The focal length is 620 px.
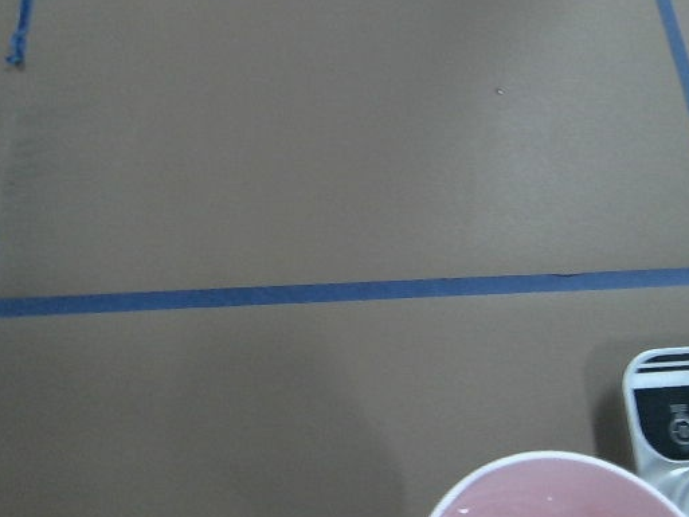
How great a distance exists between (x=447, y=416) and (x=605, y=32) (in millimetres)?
258

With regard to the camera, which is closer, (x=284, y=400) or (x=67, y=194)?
(x=284, y=400)

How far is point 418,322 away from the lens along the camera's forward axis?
31.9cm

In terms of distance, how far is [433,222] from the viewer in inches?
13.37

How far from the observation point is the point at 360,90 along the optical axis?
369 millimetres

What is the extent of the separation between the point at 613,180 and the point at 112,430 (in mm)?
295

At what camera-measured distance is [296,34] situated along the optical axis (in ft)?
1.253

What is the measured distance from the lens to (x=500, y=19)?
0.388 m

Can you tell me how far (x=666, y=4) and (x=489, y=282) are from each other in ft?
0.743

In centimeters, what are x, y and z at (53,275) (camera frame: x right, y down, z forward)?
(-15.1, 0.9, 32.6)

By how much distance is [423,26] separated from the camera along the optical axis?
385 mm

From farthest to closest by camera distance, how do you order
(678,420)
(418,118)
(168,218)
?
(418,118) > (168,218) > (678,420)

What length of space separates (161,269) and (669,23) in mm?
342

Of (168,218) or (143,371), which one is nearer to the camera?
(143,371)

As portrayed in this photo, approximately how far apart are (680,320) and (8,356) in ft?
1.120

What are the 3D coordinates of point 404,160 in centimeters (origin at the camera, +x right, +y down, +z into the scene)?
(3.4, -5.5, 35.3)

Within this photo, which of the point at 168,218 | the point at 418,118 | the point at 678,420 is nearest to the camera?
the point at 678,420

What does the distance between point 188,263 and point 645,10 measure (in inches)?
12.65

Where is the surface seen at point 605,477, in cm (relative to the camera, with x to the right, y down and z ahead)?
(8.0, 6.7, 18.8)

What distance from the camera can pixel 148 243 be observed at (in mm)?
333

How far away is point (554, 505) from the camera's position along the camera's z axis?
0.204 metres

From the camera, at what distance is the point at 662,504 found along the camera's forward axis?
0.594 feet

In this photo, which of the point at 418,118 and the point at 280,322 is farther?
the point at 418,118
